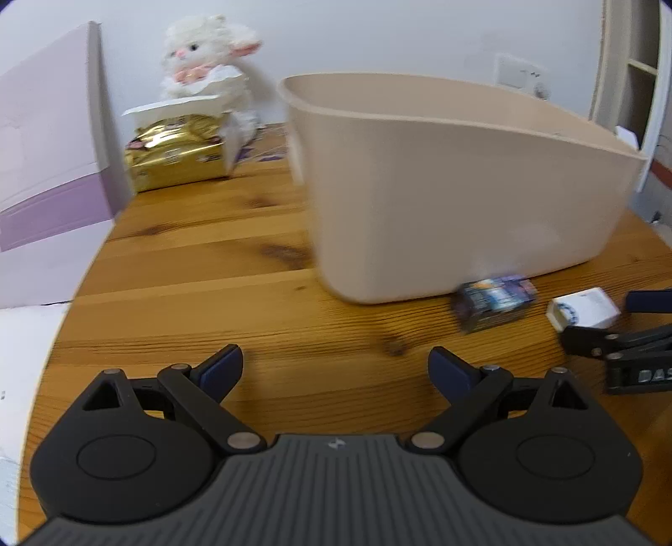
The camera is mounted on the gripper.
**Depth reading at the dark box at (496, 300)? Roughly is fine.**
Around 169 mm.

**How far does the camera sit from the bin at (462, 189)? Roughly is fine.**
130 mm, roughly.

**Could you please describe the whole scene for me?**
A black two-fingered gripper is held open over a wooden tabletop, with a large beige plastic bin standing beyond it. Two small boxes, one dark and one white, sit in front of the bin, and part of another black device shows at the right edge. At the back left, a white plush toy sits by a shiny gold package against a pale wall.

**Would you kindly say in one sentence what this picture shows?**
The picture shows an open black gripper in front of a wooden table that holds a beige bin, two small boxes, a gold package and a white plush toy.

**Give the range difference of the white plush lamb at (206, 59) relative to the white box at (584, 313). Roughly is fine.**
178 mm behind.

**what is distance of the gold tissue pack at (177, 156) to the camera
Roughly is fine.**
The gold tissue pack at (177, 156) sits about 316 mm away.

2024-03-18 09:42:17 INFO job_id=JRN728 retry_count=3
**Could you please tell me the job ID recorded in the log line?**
The job ID is JRN728.

